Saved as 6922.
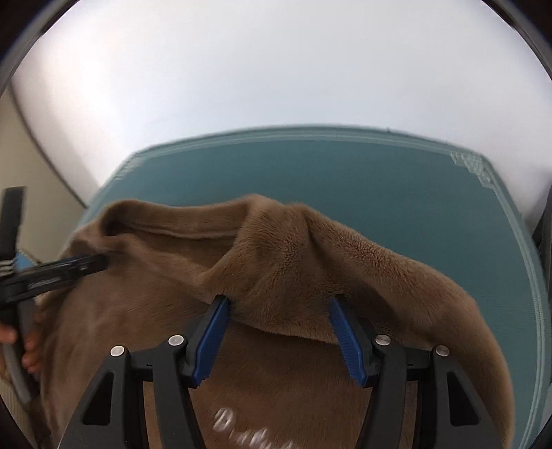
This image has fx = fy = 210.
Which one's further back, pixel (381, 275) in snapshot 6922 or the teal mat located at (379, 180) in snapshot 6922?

The teal mat located at (379, 180) in snapshot 6922.

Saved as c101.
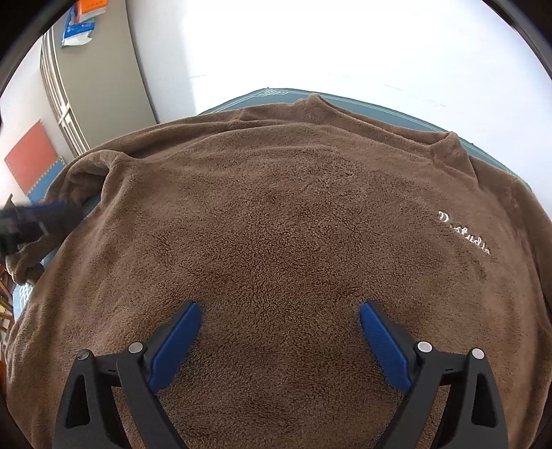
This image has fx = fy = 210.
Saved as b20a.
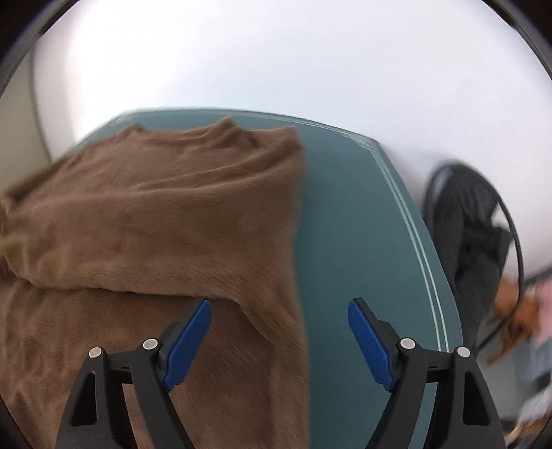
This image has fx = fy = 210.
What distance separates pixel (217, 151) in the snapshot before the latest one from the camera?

21.8 cm.

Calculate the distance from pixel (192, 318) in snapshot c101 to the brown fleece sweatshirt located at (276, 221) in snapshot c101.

8.8 cm.

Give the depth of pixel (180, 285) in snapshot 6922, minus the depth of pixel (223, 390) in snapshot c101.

6.5 cm.

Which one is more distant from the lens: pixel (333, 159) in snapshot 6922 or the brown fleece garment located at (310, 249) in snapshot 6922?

Pixel (333, 159) in snapshot 6922.

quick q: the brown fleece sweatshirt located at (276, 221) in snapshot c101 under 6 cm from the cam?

No.

